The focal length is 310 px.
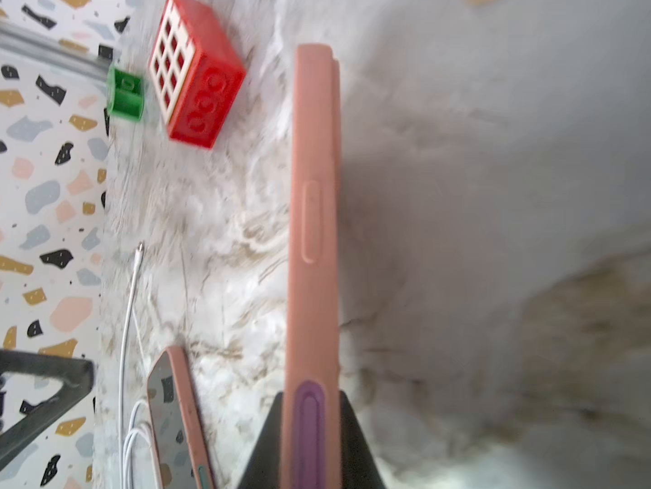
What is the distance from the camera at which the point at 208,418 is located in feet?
0.719

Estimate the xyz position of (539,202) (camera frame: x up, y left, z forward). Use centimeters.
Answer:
(1.1, -6.1, 9.0)

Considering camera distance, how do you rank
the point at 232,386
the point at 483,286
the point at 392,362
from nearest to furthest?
1. the point at 483,286
2. the point at 392,362
3. the point at 232,386

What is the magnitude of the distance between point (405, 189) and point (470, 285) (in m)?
0.040

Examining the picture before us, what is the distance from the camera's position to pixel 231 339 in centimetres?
20.2

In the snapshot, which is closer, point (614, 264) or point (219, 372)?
point (614, 264)

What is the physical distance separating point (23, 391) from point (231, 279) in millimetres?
546

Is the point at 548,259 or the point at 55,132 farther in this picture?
the point at 55,132

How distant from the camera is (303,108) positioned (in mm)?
74

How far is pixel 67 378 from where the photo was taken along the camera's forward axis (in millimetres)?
153

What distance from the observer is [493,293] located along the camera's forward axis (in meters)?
0.097

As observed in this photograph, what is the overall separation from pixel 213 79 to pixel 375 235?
0.152m

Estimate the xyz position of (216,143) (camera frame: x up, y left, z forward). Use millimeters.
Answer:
(71, 83, 224)

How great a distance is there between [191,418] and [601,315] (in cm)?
24.2

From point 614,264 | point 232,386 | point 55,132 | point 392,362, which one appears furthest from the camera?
point 55,132

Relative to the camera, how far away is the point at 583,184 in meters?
0.083

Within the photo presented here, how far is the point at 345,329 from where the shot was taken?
0.450 feet

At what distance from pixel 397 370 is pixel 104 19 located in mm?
603

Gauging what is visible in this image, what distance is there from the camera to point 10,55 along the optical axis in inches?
17.94

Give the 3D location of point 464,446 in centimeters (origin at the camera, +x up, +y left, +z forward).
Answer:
(-6.0, -4.4, 10.3)

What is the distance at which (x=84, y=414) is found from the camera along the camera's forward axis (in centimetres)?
53.8

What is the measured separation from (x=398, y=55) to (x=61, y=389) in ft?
0.712

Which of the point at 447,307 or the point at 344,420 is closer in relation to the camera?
the point at 344,420
